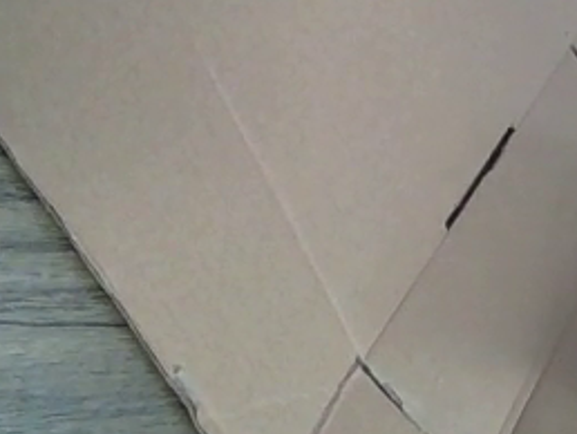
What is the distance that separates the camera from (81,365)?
0.669ft

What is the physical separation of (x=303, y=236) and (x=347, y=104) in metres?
0.045

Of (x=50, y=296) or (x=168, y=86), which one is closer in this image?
(x=50, y=296)

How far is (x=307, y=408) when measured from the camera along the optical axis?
26.1cm

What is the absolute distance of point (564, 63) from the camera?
378 millimetres

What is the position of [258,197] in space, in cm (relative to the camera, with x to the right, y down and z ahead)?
(-0.8, -0.6, 24.3)

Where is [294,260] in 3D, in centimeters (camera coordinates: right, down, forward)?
(0.2, 1.2, 25.4)

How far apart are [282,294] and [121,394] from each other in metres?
0.058

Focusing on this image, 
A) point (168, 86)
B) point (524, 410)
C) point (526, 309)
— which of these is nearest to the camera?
point (168, 86)

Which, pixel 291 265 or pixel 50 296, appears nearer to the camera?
pixel 50 296

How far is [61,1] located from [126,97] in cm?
2.7

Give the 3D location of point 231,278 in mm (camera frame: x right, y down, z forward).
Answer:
(-15, 16, 236)

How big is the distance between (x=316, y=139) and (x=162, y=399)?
8.7 centimetres

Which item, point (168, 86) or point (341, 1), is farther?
point (341, 1)

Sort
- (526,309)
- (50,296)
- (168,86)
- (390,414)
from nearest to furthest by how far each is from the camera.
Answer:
(50,296)
(168,86)
(390,414)
(526,309)

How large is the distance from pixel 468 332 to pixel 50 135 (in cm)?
18.5

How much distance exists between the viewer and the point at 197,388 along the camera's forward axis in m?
0.228

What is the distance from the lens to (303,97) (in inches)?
10.02

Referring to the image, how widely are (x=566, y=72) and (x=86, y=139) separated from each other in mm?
251

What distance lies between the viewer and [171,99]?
8.60 inches

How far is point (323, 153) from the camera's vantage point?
0.262 m

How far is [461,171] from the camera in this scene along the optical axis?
0.319 metres

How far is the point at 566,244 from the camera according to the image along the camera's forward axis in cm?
38.4
